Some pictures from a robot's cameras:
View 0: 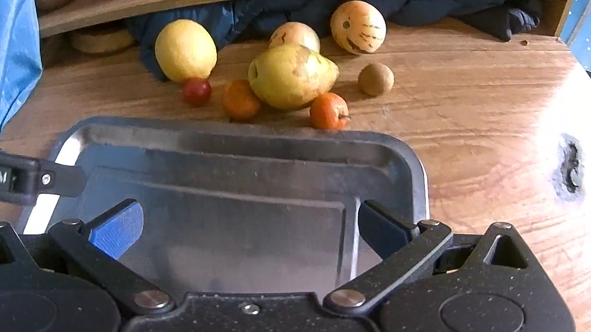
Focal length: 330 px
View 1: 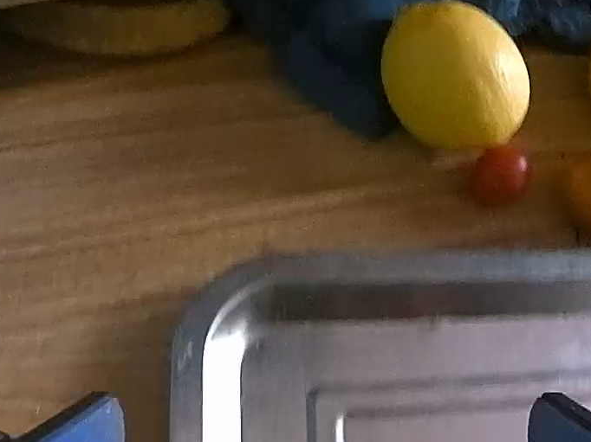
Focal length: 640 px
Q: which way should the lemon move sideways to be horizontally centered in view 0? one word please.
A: Right.
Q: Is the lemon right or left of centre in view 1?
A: Right.
